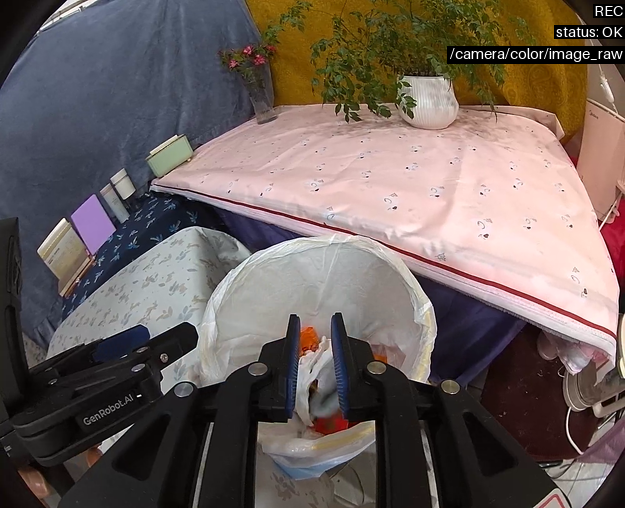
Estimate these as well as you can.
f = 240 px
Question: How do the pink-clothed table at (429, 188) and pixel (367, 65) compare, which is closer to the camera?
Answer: The pink-clothed table at (429, 188), it seems.

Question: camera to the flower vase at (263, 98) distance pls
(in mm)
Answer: Looks like 886 millimetres.

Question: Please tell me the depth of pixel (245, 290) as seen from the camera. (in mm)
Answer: I'd estimate 312 millimetres.

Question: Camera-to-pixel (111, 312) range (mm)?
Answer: Roughly 350 millimetres.

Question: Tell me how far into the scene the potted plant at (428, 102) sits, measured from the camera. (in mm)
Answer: Roughly 405 millimetres from the viewpoint.

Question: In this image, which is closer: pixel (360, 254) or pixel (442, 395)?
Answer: Pixel (442, 395).

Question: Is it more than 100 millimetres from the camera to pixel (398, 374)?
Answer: No

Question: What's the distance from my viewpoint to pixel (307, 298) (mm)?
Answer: Close to 379 millimetres.

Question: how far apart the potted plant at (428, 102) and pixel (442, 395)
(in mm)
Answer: Around 568 millimetres.

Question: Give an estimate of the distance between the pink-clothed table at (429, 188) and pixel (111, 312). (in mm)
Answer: The distance is about 605 millimetres.

